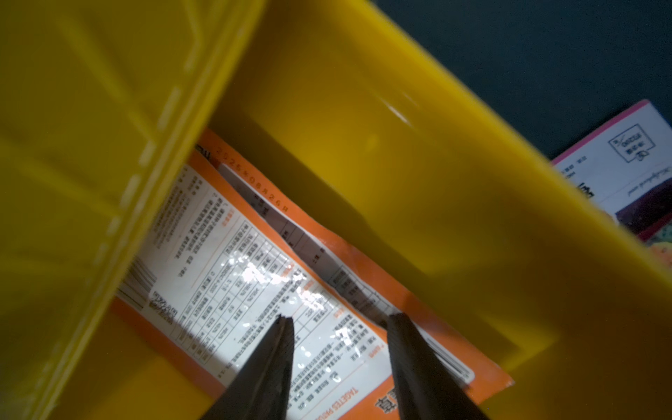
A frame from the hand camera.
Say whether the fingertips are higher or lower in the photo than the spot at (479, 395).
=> The fingertips are higher in the photo.
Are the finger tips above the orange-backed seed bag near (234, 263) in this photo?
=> No.
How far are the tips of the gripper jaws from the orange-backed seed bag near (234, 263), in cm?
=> 6.2 cm, roughly.
